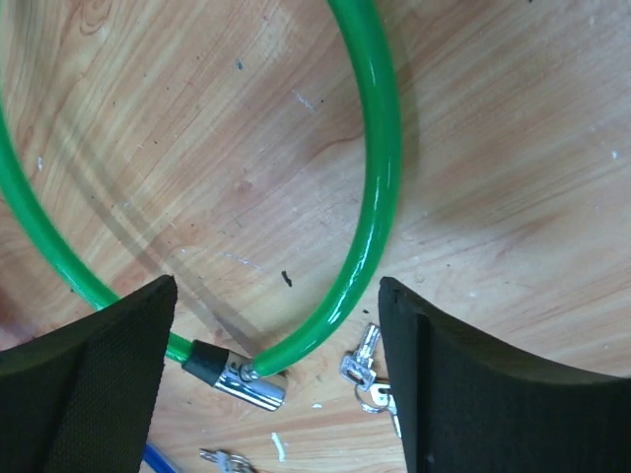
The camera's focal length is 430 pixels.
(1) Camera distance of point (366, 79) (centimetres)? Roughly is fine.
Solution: About 13 centimetres
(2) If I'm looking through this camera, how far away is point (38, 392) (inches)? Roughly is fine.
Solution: About 3 inches
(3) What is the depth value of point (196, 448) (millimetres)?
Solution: About 357 millimetres
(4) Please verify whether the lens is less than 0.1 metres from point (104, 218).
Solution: No
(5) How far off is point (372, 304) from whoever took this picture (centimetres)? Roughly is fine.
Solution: About 19 centimetres
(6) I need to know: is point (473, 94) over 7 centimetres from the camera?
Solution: Yes
